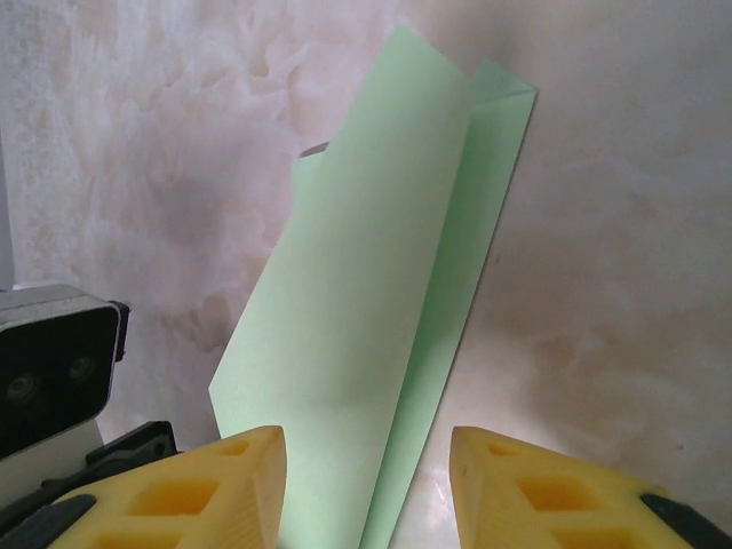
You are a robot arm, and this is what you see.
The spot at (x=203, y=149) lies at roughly 19.5 cm from the camera.
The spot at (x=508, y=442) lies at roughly 8.1 cm from the camera.
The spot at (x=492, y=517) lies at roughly 6.7 cm from the camera.
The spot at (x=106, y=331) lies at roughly 14.6 cm from the camera.
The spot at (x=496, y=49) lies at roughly 9.9 cm from the camera.
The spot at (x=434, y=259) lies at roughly 10.7 cm from the camera.
